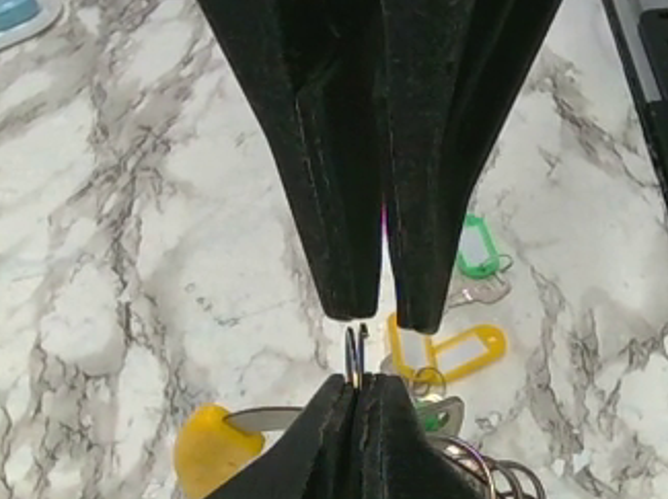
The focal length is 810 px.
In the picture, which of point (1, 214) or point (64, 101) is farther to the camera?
point (64, 101)

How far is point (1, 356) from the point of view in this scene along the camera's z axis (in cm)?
45.0

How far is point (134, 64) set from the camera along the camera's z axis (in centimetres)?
61.3

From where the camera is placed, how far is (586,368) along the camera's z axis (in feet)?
1.282

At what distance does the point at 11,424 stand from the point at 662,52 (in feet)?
1.503

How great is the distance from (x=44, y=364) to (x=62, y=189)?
0.136m

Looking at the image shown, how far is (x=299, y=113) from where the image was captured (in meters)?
0.129

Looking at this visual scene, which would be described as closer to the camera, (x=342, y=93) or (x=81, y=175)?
(x=342, y=93)

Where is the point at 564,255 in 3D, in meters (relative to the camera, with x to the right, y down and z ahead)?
(0.128, 0.003, 0.439)

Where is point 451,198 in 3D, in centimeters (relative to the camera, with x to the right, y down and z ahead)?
(2.1, -0.9, 14.3)

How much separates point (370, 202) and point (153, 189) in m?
0.390

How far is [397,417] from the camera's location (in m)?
0.116

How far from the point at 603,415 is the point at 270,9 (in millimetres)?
310

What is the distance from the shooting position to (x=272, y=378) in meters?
0.414

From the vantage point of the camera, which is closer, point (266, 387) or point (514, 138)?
point (266, 387)

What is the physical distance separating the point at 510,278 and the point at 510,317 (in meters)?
0.026

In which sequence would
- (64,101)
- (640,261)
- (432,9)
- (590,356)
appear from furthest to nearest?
(64,101) > (640,261) > (590,356) > (432,9)

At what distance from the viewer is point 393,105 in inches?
4.84

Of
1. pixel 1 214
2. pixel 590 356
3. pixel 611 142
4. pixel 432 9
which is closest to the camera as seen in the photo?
pixel 432 9

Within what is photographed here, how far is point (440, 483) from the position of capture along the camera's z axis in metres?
0.090

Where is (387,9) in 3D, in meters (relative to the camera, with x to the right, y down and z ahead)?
(0.008, -0.034, 0.115)

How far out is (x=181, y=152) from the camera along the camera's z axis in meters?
0.539

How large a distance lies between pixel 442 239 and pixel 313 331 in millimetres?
294
